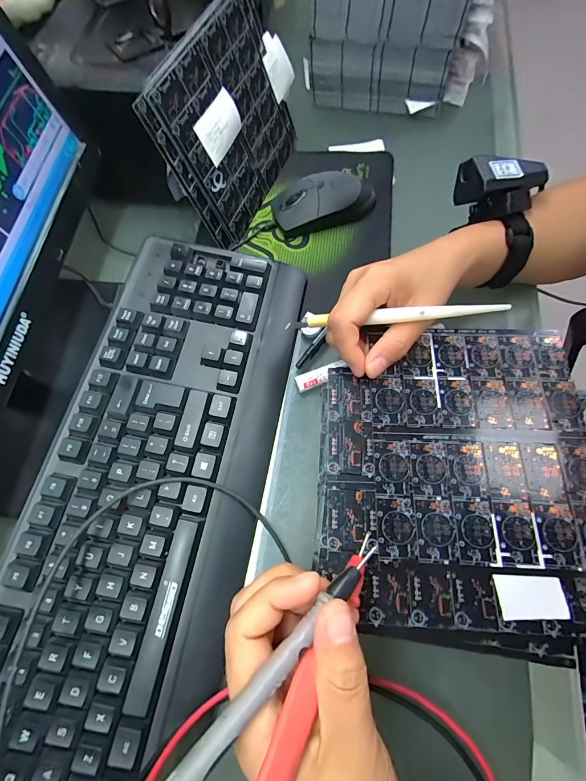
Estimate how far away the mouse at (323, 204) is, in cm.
38.2
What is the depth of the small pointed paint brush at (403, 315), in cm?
25.3
